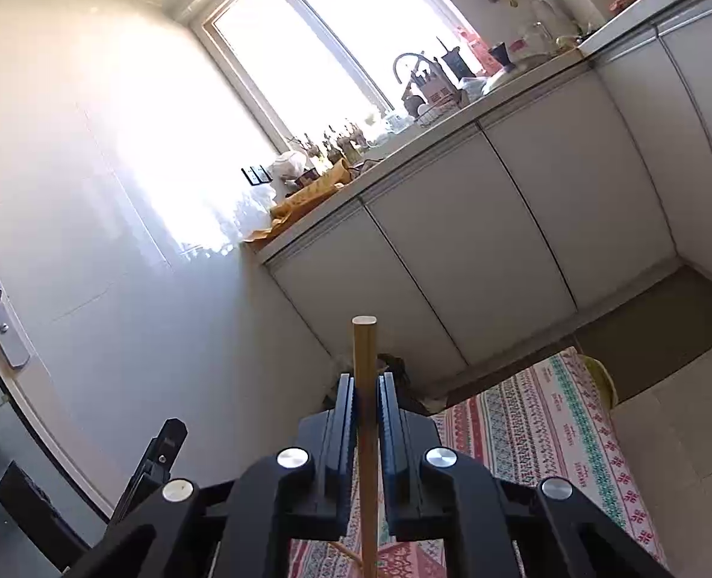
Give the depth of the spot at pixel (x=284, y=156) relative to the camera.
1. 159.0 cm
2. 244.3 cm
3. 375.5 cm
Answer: 1
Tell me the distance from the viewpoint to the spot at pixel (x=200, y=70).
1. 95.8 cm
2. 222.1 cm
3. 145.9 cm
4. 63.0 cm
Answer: 3
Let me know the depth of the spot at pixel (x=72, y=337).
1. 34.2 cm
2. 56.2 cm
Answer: 2
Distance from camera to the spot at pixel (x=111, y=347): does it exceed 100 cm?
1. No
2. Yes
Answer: 1
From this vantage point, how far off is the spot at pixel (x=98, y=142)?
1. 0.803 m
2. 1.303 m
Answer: 1
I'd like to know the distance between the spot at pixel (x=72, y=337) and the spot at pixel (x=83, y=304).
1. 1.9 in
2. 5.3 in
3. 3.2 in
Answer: 3
